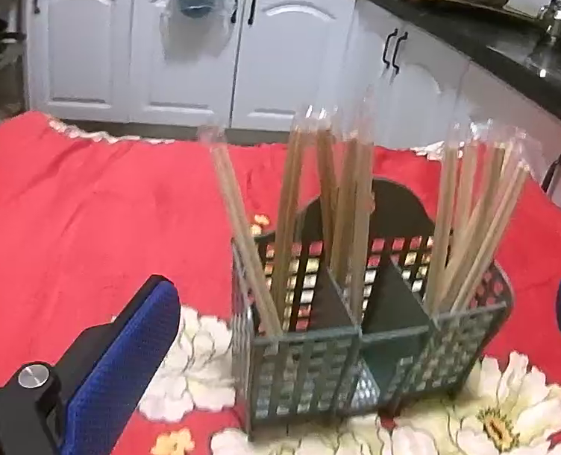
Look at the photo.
Depth to the surface at (77, 49), please.
[A] 39.2 cm
[B] 153.0 cm
[C] 97.2 cm
[D] 61.7 cm
B
Depth to the surface at (181, 86), please.
[A] 431.2 cm
[B] 269.6 cm
[C] 168.6 cm
[D] 105.4 cm
C
Depth to the surface at (477, 120), please.
[A] 46.7 cm
[B] 160.3 cm
[C] 25.2 cm
[D] 86.5 cm
D
